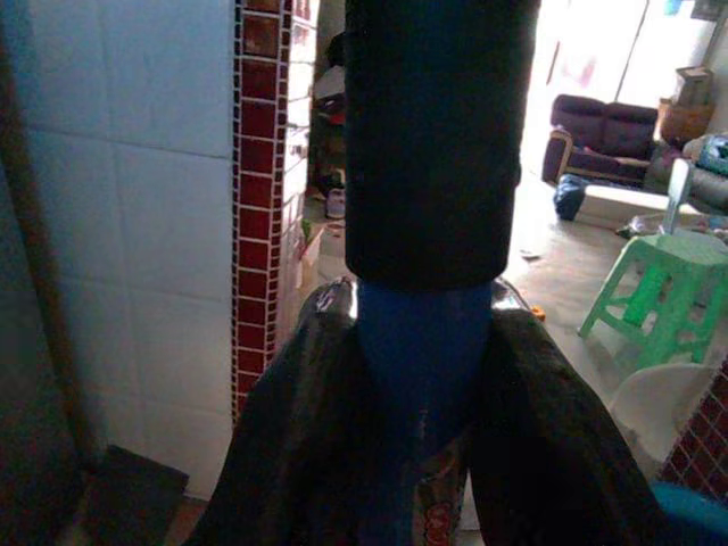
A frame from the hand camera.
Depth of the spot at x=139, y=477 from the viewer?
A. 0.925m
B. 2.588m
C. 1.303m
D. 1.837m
A

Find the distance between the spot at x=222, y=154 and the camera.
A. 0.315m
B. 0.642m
B

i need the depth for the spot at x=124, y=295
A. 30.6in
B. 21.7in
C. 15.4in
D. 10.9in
A

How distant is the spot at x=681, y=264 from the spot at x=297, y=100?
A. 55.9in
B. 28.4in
A

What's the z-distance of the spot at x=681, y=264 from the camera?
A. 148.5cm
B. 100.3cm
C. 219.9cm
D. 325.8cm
A

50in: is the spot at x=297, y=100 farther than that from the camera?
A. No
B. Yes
A

